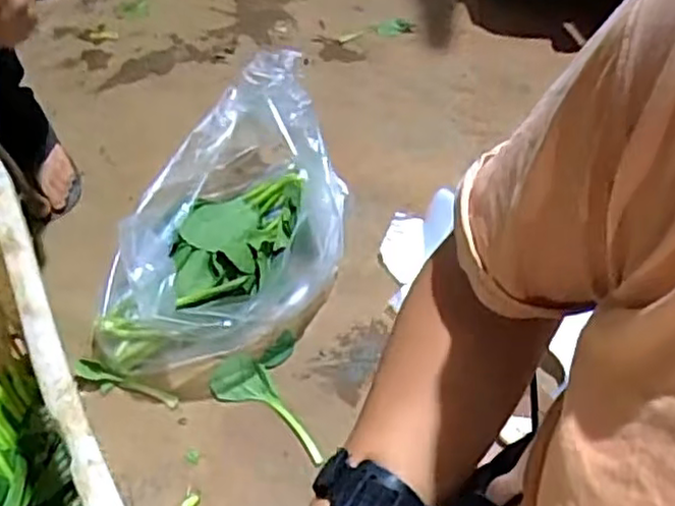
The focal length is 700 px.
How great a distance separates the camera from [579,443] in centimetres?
26.2

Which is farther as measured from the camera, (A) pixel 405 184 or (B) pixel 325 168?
(A) pixel 405 184

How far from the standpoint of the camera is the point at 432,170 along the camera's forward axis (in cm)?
114.0

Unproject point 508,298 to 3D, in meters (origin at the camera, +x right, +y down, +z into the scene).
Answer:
(0.087, 0.023, 0.361)

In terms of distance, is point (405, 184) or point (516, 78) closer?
point (405, 184)

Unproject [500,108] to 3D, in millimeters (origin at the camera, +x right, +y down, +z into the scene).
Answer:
(288, -256, 1249)

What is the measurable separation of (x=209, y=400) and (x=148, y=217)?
25.6cm

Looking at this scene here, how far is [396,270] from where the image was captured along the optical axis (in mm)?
995

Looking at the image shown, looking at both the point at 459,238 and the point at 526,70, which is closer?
the point at 459,238

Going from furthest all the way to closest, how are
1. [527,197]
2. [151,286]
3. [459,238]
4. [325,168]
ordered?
[325,168]
[151,286]
[459,238]
[527,197]

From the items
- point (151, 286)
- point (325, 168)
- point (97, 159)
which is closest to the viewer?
point (151, 286)

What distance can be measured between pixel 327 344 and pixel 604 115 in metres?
0.713

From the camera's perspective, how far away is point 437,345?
0.397 metres

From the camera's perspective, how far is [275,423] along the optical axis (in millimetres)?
849

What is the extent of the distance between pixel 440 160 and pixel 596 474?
95.4 cm

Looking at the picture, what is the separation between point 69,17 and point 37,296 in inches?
35.23

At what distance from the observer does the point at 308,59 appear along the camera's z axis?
1272 mm

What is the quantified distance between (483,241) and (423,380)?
0.293ft

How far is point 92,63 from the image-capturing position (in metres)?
1.214

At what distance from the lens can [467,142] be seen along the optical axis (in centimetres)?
121.8

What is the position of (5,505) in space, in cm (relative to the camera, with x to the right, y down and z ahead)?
(-35.2, 26.8, 73.6)

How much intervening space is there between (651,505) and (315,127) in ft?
2.563

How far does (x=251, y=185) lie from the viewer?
1050 mm
